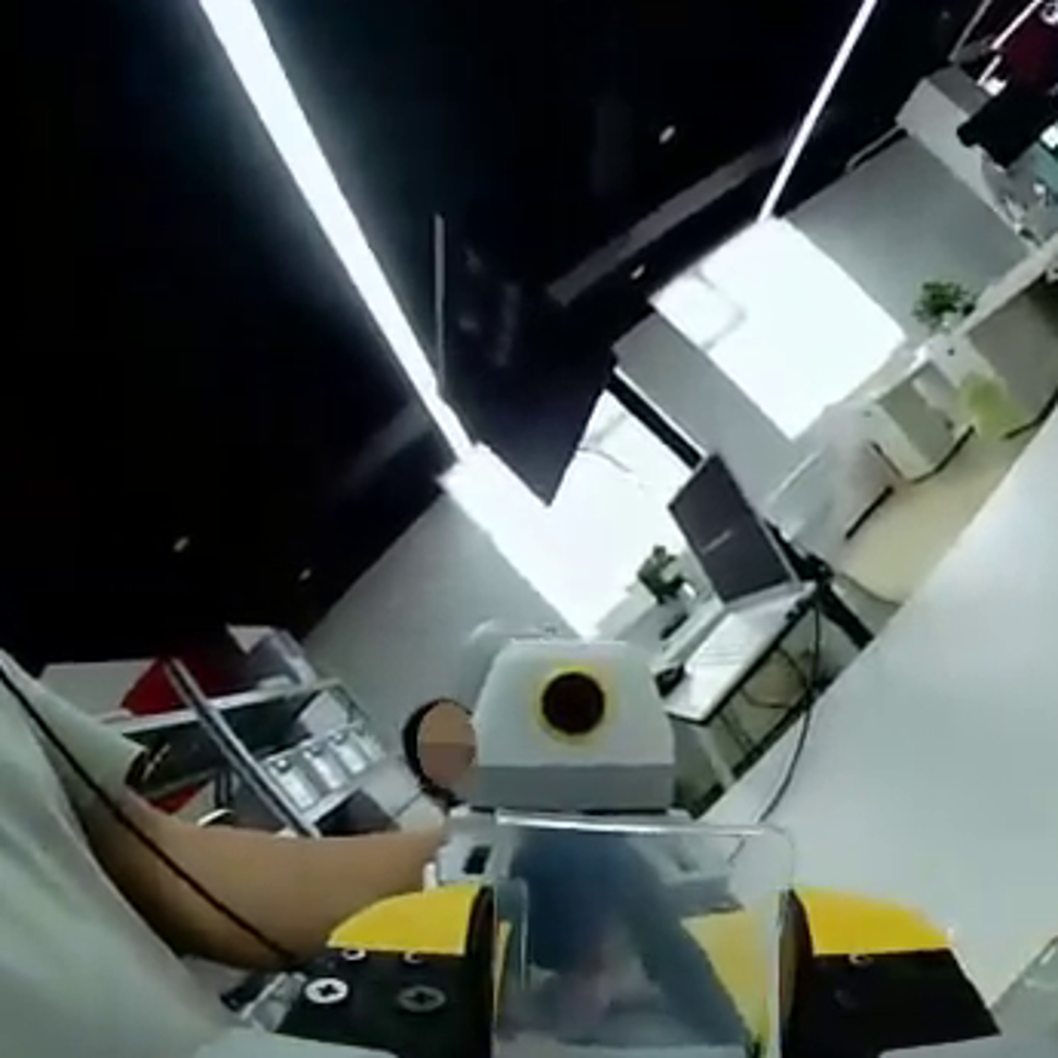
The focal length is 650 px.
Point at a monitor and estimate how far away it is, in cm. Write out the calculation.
Location: (737, 553)
Endpoints: (694, 473), (761, 594)
Apparent size = sqrt((761 - 694)^2 + (594 - 473)^2) = 138 px
Physical size ≈ 22.5 cm
Distance from the camera = focal length * physical size / apparent size = 650 * 22.5 / 138 = 106.0 cm
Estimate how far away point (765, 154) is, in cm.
397.9
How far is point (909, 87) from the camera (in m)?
3.88
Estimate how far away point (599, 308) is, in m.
4.36
